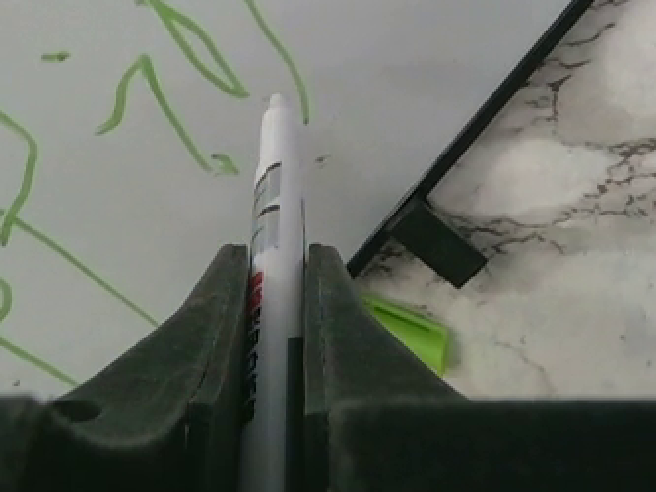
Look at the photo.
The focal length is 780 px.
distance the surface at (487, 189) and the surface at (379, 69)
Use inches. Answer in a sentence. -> A string stretched from the surface at (487, 189) to the surface at (379, 69) would measure 2.5 in.
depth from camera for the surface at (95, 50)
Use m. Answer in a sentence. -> The surface at (95, 50) sits 0.181 m from the camera.
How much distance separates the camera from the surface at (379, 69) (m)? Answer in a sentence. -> The z-distance from the camera to the surface at (379, 69) is 0.204 m.
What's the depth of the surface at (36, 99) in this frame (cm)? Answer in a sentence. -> The surface at (36, 99) sits 18.4 cm from the camera.
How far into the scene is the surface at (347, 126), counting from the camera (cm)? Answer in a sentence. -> From the viewpoint of this photo, the surface at (347, 126) is 21.0 cm away.
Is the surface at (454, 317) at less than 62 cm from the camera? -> Yes.
